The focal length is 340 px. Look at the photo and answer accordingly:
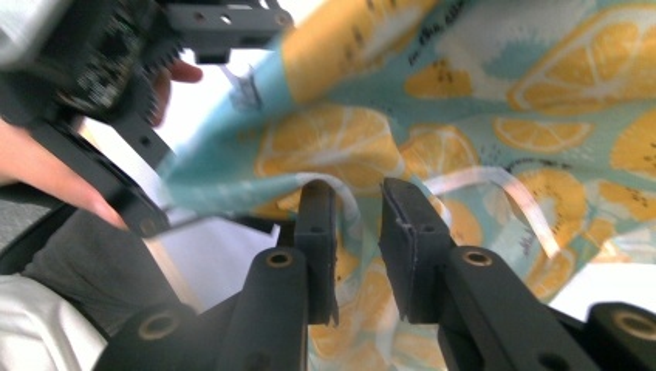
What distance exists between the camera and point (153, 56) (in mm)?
144

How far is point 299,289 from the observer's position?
0.06 meters

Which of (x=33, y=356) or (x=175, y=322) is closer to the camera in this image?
(x=175, y=322)

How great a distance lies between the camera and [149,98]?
5.60 inches

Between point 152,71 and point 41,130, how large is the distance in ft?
0.15

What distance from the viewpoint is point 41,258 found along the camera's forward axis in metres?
0.45

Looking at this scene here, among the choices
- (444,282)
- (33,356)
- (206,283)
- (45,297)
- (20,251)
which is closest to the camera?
(444,282)

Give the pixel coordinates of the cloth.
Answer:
[542, 76]

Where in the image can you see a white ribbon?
(502, 181)

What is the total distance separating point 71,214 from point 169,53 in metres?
0.48

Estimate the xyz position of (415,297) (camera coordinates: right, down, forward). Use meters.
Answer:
(0.021, 0.026, 0.078)

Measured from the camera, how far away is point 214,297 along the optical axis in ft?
1.03

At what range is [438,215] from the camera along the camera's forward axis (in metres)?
0.08

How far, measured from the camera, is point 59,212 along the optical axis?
0.52 m

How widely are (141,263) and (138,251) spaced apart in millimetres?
18

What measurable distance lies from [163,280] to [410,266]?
477 millimetres

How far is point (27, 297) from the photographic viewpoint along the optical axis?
0.39 m

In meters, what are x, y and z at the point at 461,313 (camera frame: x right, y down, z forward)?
(0.025, 0.024, 0.063)

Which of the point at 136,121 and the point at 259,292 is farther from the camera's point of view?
the point at 136,121
